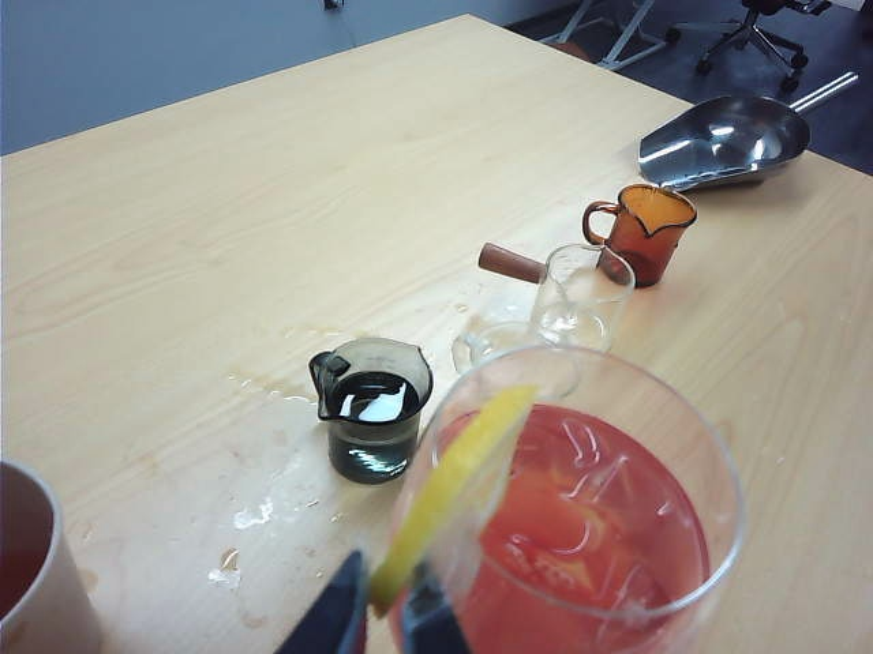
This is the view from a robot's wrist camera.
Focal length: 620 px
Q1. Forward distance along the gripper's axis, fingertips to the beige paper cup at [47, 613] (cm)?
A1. About 7.2 centimetres, forward only.

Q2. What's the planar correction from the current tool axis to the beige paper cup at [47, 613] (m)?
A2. It's 0.129 metres left and 0.109 metres down in the gripper's frame.

